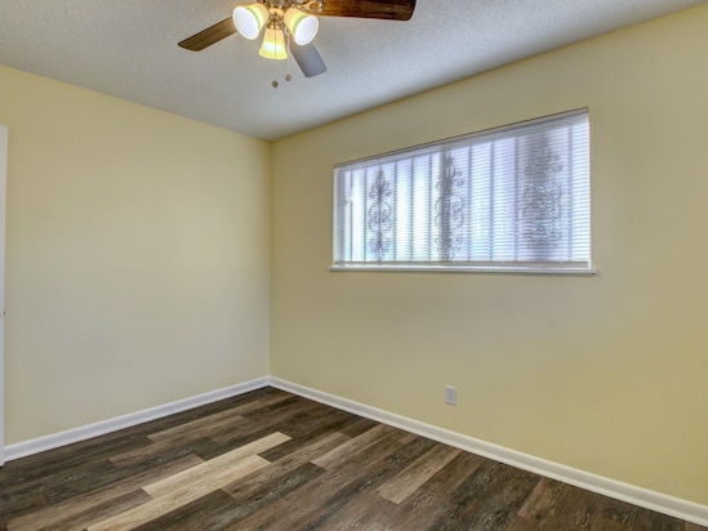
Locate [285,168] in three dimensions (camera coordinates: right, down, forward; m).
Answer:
(-0.70, -0.99, 3.95)

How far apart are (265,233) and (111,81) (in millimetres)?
1833

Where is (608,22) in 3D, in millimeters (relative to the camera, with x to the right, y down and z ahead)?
(1316, -1263, 2082)

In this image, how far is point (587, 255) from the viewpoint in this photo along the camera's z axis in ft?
7.45

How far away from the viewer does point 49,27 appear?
2.03 meters

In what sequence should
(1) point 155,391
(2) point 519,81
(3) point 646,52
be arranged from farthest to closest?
(1) point 155,391, (2) point 519,81, (3) point 646,52

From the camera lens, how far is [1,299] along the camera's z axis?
7.69 ft

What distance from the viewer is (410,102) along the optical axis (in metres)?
2.99

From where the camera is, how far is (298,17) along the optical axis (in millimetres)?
1598

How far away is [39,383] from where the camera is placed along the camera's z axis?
256cm

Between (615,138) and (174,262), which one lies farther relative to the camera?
(174,262)

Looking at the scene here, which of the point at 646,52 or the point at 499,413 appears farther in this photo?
the point at 499,413

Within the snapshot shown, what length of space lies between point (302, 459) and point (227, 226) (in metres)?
2.19

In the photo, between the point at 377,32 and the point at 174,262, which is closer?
the point at 377,32

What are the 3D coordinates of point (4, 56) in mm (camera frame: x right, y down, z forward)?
(-2116, -1268, 2292)

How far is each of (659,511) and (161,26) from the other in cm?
358

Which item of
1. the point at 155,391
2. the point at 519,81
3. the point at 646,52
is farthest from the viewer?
the point at 155,391

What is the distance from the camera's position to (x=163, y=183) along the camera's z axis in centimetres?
320

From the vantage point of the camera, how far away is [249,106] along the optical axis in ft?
10.1

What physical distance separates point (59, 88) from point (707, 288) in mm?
4030

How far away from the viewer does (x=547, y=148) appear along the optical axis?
2401mm

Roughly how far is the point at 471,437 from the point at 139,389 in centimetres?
254

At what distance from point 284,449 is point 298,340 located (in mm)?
1261
